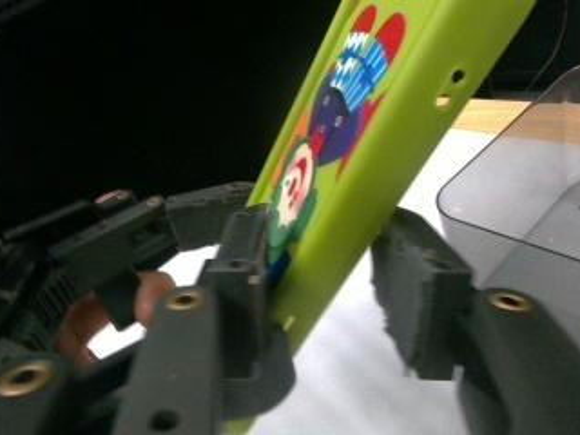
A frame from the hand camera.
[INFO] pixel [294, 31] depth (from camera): 42.0 in
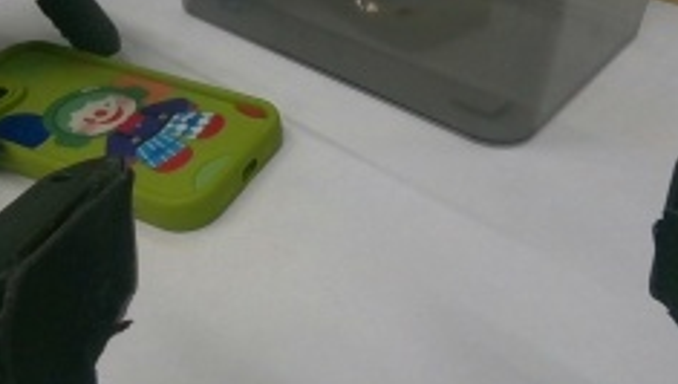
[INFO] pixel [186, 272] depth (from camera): 8.5 in
